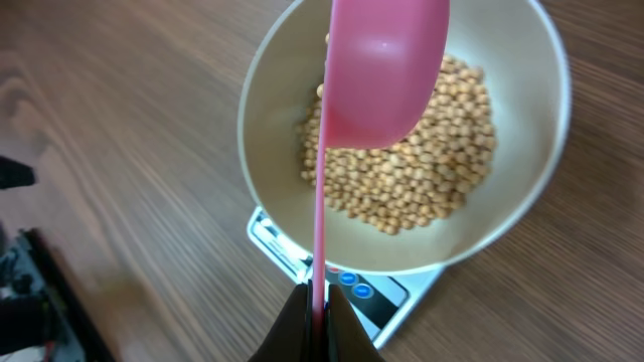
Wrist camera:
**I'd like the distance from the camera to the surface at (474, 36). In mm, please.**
Roughly 182 millimeters.

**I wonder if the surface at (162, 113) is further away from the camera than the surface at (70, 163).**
No.

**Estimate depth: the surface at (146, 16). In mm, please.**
416 millimeters.

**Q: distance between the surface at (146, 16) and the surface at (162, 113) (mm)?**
About 139 millimeters apart.

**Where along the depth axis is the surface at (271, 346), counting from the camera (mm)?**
I'd estimate 60 millimeters.

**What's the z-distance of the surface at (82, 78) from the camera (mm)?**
It's 468 millimeters away.

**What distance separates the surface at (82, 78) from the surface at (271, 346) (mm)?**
Straight line: 557 millimeters.

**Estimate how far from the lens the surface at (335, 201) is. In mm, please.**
Somewhere near 228 millimeters.

